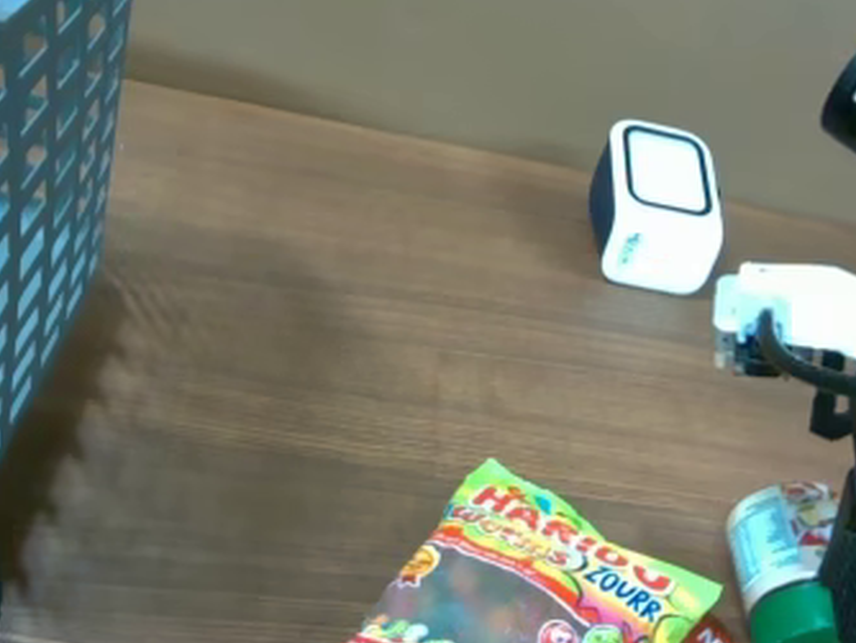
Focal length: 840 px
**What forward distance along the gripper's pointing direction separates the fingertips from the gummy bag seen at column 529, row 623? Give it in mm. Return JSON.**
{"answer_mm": 187}

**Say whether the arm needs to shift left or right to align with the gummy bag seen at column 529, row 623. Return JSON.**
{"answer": "right"}

